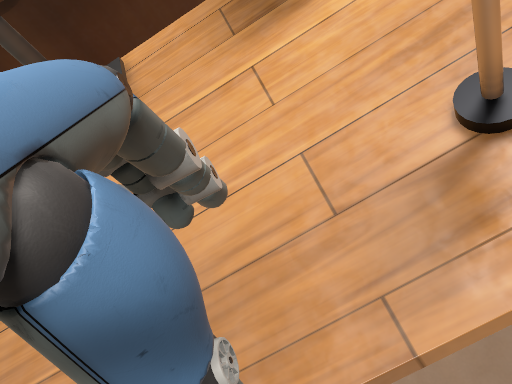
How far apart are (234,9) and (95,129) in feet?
3.34

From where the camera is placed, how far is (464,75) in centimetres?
67.6

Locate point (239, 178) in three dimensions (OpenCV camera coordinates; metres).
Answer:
(-0.028, -0.023, 0.772)

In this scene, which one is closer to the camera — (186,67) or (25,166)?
(25,166)

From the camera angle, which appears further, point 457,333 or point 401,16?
point 401,16

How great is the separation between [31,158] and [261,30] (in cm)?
92.7

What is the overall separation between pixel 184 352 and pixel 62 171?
0.204ft

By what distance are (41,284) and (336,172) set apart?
1.994 feet

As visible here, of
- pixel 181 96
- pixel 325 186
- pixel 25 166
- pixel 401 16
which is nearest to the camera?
pixel 25 166

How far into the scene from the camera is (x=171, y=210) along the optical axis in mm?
315

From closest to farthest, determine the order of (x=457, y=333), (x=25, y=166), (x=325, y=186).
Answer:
(x=25, y=166) → (x=457, y=333) → (x=325, y=186)

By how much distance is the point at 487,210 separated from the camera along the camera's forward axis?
554mm

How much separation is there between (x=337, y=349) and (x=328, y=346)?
0.039ft

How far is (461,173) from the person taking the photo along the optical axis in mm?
595

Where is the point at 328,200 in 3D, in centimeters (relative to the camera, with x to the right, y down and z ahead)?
(10.7, 1.3, 66.6)

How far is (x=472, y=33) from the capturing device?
71.2 cm

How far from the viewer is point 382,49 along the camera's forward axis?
0.78 m

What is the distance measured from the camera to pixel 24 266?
4.03 inches

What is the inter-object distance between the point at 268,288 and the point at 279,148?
0.25m

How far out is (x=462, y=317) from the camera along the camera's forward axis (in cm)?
50.3

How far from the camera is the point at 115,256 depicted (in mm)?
114

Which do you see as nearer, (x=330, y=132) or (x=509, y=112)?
(x=509, y=112)

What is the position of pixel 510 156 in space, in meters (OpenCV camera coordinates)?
(0.326, -0.045, 0.577)
